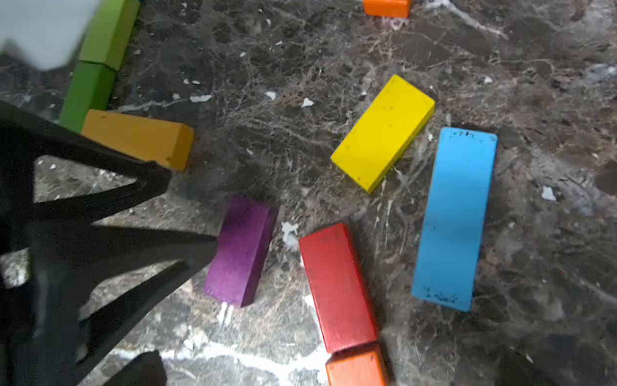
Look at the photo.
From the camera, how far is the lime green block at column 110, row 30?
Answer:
10.6 inches
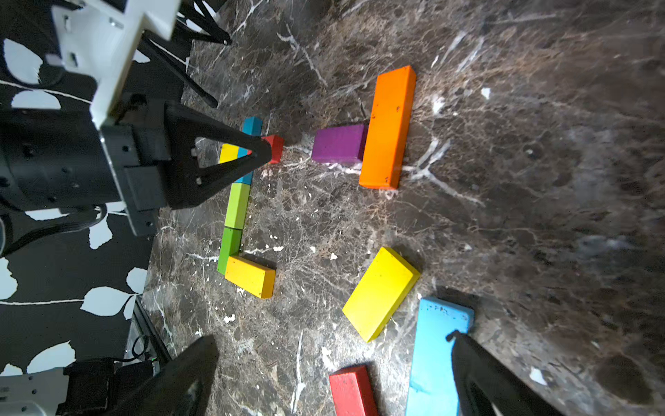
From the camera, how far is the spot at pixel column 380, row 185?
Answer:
7.2 inches
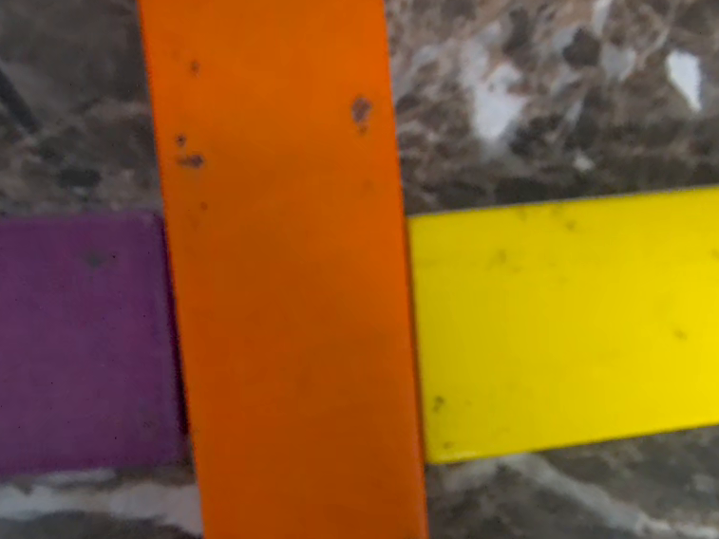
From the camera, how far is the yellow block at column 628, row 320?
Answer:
3.4 inches
